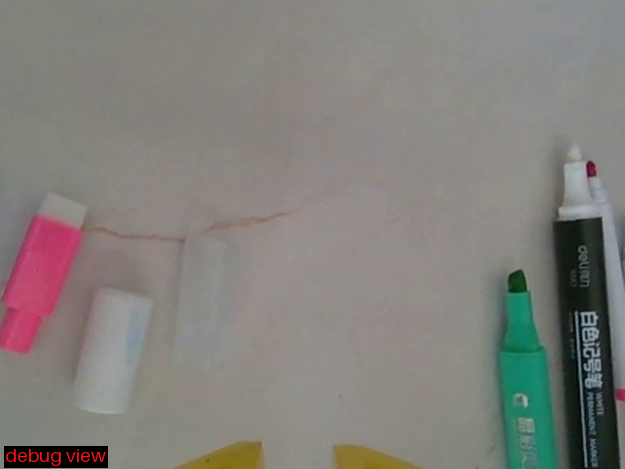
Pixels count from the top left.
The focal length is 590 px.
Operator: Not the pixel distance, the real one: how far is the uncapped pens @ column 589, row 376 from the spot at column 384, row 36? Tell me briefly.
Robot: The distance is about 13.4 centimetres.
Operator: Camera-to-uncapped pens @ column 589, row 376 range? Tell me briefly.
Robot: It's about 20.5 centimetres away.
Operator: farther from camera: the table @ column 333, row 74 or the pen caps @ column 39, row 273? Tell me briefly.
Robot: My answer is the table.
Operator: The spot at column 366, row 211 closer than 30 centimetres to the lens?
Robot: yes
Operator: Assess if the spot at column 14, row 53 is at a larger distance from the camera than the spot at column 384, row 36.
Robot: no
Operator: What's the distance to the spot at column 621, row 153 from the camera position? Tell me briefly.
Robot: I'd say 22.7 centimetres.
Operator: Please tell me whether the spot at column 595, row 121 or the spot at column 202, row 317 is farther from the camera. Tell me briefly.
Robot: The spot at column 595, row 121 is further.
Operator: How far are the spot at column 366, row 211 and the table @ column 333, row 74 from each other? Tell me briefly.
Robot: It's about 4.4 centimetres.
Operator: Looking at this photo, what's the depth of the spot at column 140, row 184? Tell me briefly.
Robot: 16.6 centimetres.
